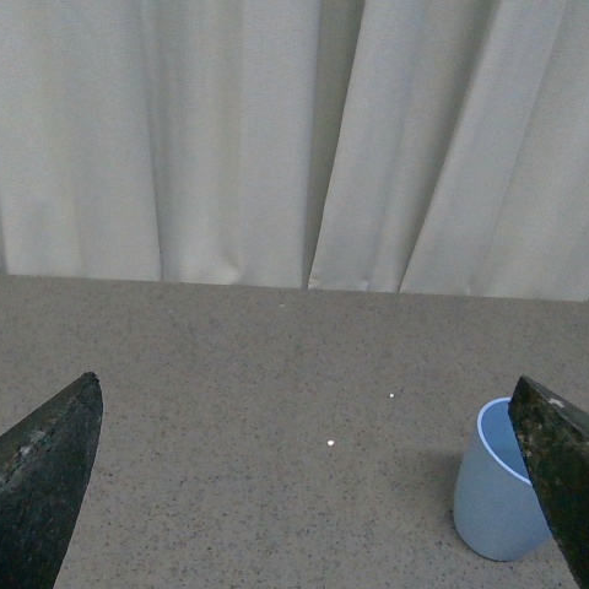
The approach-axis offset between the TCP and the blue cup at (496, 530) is 5.2 inches.
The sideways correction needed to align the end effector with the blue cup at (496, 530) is 6.1 inches right.
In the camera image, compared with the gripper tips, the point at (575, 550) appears lower.
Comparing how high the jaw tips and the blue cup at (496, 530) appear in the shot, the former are higher.
